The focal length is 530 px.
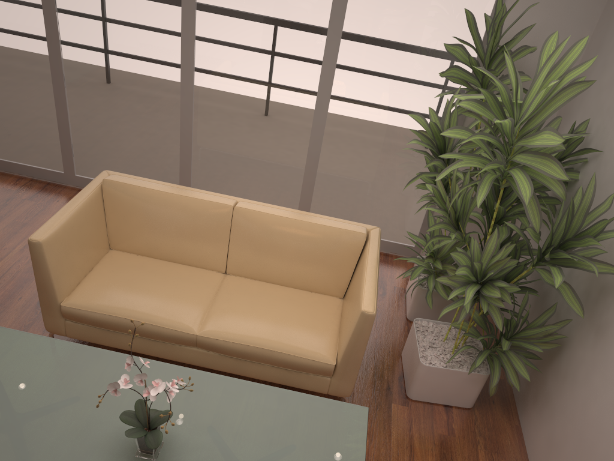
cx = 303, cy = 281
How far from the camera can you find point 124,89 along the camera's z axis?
4.04 metres

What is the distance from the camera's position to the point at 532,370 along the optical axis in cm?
320

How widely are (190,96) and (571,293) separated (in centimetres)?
298

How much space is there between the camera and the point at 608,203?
2381mm

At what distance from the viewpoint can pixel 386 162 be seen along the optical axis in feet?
13.3

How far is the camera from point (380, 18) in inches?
138

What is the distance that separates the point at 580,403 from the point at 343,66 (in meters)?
2.61

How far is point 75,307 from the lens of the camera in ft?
9.40

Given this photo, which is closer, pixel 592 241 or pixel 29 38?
pixel 592 241

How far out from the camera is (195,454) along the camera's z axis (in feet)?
6.82

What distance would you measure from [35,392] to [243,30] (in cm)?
274

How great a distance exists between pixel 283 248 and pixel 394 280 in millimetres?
1378

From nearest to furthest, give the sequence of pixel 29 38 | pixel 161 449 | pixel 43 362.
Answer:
pixel 161 449 < pixel 43 362 < pixel 29 38

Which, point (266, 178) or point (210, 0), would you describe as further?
point (266, 178)

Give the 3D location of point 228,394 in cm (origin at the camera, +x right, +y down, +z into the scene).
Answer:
(-33, 50, 234)

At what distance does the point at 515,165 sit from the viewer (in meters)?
2.37

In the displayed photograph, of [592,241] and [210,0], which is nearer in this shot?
[592,241]

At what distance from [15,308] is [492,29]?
331 centimetres

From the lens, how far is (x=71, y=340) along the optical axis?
3.20 meters

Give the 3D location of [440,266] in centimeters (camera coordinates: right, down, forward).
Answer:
(85, -10, 328)

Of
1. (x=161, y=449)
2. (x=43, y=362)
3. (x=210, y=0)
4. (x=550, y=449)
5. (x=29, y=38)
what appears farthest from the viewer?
(x=29, y=38)

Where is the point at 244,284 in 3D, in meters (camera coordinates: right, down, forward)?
(-0.36, 0.01, 3.24)

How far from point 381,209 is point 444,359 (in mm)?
1576
